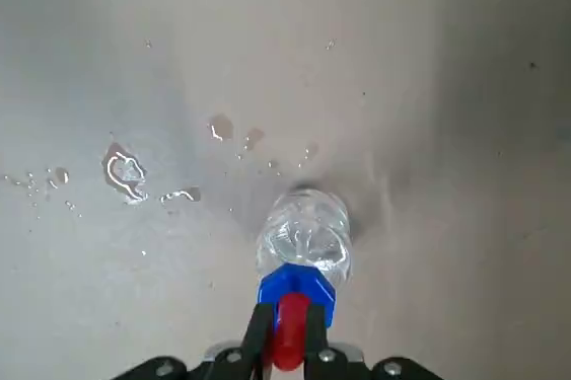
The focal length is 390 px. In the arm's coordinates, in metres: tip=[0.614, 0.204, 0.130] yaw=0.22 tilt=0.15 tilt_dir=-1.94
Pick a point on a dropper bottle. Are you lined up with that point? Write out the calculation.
Dropper bottle: pixel (305, 235)
Spot straight below the gripper: (292, 323)
Error right in the picture: about -0.002 m
Error up in the picture: about 0.012 m
Picture right, in the arm's axes = (cos(yaw), sin(yaw)) = (cos(0.22), sin(0.22)) = (0.976, 0.218)
Picture up, in the arm's axes = (-sin(yaw), cos(yaw)) = (-0.218, 0.976)
Move = error right * picture right + error up * picture up = -0.002 * (0.976, 0.218) + 0.012 * (-0.218, 0.976) = (-0.005, 0.011) m
Target = tip + move = (0.614, 0.204) + (-0.005, 0.011) = (0.609, 0.215) m
Distance to move = sqrt((-0.005)^2 + 0.011^2) = 0.012 m
Lined up (within 0.02 m)? 0.012 < 0.02, so yes
